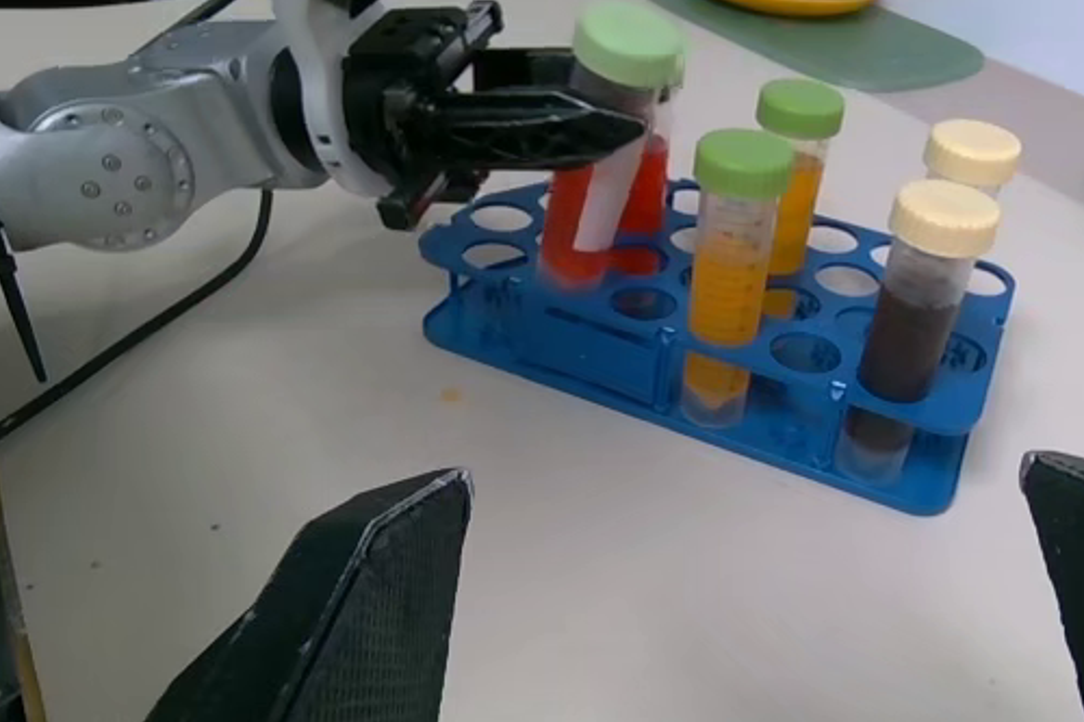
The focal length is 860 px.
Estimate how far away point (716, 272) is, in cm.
29.7
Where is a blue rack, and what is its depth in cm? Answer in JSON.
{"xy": [612, 343], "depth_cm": 33.8}
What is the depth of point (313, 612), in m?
0.065
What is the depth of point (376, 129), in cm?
29.5
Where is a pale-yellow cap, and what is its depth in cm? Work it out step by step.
Position in the image: (950, 220)
Opposite edges: (894, 205), (994, 233)
Size in the image = √((994 − 894)² + (233 − 205)²) = 104 px
True size ≈ 3.0 cm
Distance from the camera = focal length × true size / size in the image = 860 × 3.0 / 104 = 24.8 cm
